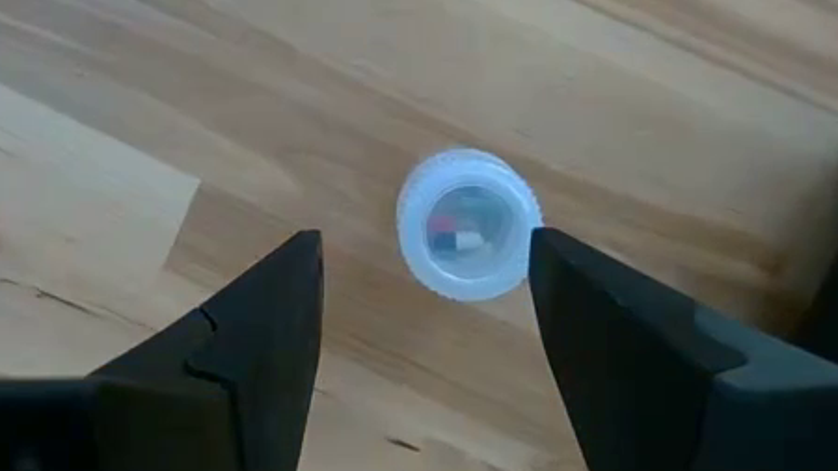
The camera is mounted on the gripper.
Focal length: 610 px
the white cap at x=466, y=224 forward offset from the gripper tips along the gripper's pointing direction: 67 mm
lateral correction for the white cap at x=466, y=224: right
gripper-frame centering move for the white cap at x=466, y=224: right: 15 mm; down: 29 mm
